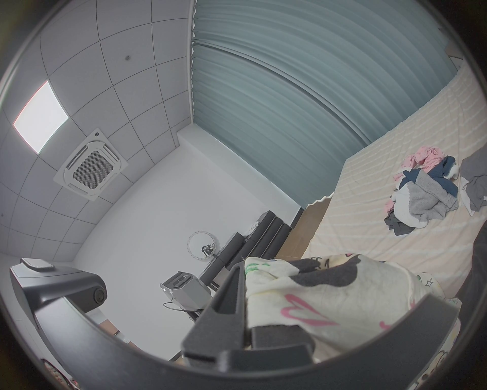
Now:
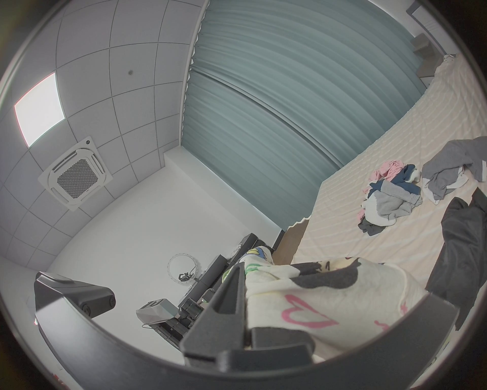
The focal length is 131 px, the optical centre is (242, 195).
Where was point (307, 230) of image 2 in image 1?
[326, 214]
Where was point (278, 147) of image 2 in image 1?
[297, 119]
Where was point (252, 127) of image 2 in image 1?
[267, 97]
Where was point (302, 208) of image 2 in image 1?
[324, 186]
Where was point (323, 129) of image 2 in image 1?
[348, 98]
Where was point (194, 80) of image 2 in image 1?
[199, 53]
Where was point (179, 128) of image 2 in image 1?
[190, 106]
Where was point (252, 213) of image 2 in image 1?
[270, 190]
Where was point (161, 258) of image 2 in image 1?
[181, 236]
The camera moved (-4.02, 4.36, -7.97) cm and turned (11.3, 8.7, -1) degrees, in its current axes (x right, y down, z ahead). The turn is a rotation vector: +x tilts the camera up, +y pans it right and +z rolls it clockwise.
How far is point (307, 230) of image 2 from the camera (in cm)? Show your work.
In image 1: (326, 214)
Lens distortion: too large to triangulate
Depth: about 100.5 cm
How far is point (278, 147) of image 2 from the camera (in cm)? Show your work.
In image 1: (297, 119)
Lens distortion: too large to triangulate
Depth: about 162.2 cm
